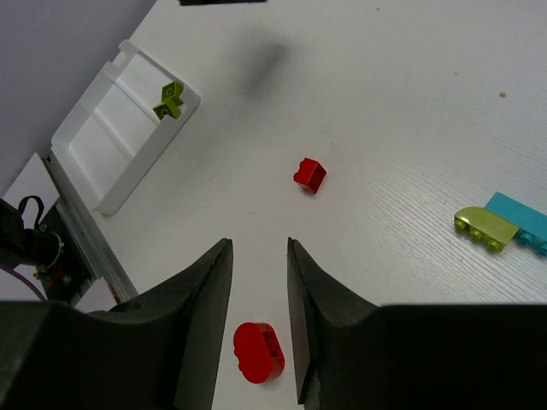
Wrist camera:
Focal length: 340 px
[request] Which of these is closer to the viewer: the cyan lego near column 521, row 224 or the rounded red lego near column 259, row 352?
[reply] Looking at the cyan lego near column 521, row 224 and the rounded red lego near column 259, row 352, what sits nearer the lens is the cyan lego.
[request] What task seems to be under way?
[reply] Probably sorting toy bricks into a tray.
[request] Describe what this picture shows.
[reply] A black gripper is over a pale table with several colourful toy bricks on it and a white divided tray near the edge.
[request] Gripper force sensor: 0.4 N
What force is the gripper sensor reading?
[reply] The gripper force sensor reads 0.4 N.
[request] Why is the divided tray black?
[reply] It isn't black, it's white.
